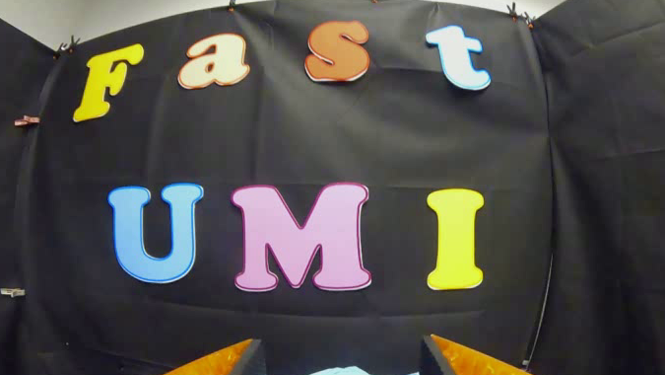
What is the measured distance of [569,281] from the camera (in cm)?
72.0

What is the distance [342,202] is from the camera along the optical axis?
840 mm

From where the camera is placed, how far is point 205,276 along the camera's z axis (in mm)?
799

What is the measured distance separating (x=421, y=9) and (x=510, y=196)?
2.786 ft

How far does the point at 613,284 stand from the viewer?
1.877 ft

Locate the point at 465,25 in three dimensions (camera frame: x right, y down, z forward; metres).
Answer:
(0.494, -0.719, 1.008)

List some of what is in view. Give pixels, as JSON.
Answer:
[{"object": "thin cable", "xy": [543, 310]}]

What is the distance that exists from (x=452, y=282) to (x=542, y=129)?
65.6 centimetres

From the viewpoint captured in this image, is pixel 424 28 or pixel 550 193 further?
pixel 424 28

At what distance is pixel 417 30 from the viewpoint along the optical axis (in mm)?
985

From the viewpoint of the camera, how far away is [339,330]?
76.2 cm

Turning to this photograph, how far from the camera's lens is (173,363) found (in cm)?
73.6

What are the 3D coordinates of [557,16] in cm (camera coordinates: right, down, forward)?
(93.4, -86.2, 92.6)

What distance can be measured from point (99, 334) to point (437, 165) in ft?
4.078

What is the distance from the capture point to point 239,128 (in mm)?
890

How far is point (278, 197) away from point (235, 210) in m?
0.123

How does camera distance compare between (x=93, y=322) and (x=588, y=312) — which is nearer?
(x=588, y=312)

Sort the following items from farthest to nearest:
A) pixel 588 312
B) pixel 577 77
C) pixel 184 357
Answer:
pixel 577 77 > pixel 184 357 > pixel 588 312
